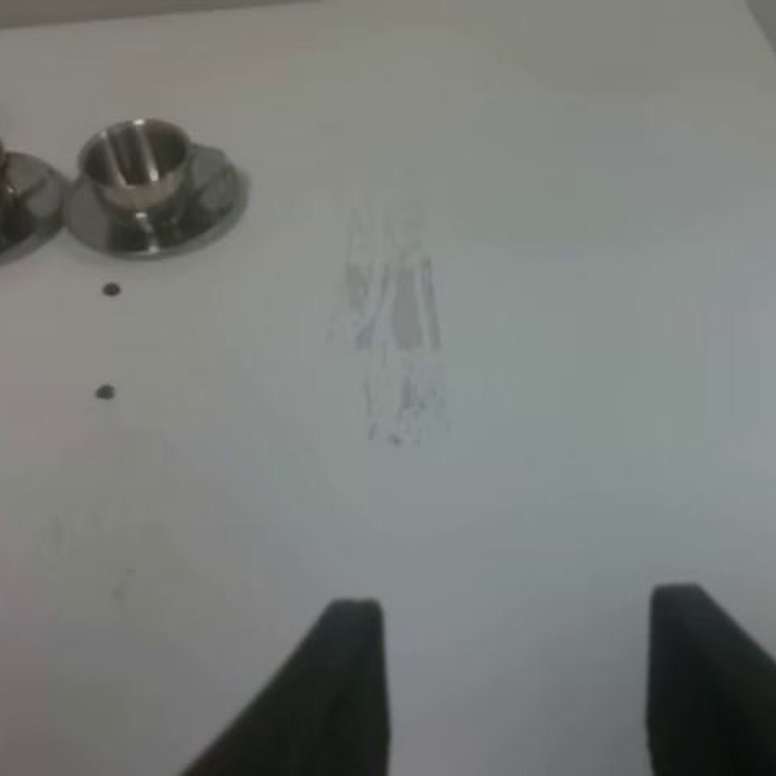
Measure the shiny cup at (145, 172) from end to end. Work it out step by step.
Physical span ≈ 5.5 cm
Edge pixels: (81, 172), (189, 172)
Span in the image = 189 - 81 = 108 px
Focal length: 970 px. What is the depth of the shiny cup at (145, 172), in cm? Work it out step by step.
Distance from the camera = focal length * physical span / span in the image = 970 * 5.5 / 108 = 49.4 cm
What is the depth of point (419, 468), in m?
0.428
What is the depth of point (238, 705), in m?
0.359
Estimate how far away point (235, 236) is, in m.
0.530
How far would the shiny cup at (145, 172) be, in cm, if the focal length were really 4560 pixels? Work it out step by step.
Distance from the camera = focal length * physical span / span in the image = 4560 * 5.5 / 108 = 232.2 cm
